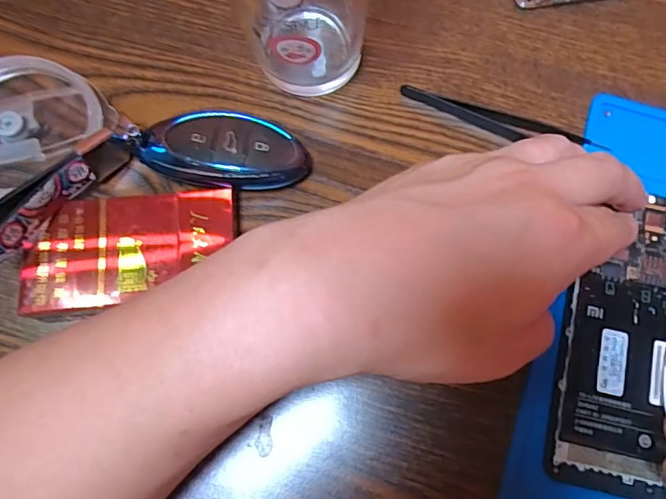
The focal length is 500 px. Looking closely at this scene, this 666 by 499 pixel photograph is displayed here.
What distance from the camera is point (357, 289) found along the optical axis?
0.155 metres

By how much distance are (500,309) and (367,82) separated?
0.170 m

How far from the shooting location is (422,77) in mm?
281

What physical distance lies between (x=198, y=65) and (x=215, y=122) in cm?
6.0

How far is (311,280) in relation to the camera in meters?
0.156

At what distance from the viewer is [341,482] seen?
22.4 cm

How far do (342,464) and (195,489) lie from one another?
67 mm

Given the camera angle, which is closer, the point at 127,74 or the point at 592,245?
the point at 592,245

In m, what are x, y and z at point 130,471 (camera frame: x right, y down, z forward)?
(-0.065, 0.072, 0.162)

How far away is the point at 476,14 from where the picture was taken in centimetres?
29.1

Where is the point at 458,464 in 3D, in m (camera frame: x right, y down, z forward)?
(0.058, 0.100, 0.221)

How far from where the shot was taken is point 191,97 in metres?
0.285

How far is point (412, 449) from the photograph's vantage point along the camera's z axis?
226mm

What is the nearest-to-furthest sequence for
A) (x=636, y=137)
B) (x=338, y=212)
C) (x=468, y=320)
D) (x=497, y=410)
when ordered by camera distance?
(x=468, y=320)
(x=338, y=212)
(x=497, y=410)
(x=636, y=137)

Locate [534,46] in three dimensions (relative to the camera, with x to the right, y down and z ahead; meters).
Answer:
(0.117, -0.116, 0.284)

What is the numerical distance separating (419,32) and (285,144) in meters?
0.109

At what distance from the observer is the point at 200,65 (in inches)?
11.49

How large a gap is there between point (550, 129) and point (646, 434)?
16.2 cm

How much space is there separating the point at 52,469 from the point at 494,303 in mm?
150

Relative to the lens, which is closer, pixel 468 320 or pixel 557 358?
pixel 468 320

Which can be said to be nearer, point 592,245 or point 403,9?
point 592,245

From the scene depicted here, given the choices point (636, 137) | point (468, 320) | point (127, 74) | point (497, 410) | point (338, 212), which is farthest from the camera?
point (127, 74)

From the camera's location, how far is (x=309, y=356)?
0.155 m
